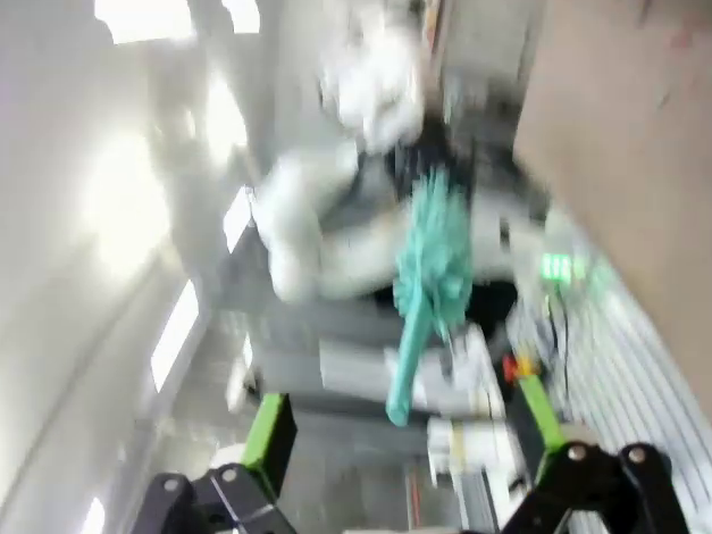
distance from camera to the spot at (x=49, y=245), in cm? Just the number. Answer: 168.1
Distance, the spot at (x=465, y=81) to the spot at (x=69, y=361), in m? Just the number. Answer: 2.850
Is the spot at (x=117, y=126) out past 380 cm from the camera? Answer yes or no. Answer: No
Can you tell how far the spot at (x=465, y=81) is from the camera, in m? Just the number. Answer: 2.314
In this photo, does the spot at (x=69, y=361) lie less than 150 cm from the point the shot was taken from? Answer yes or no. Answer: No
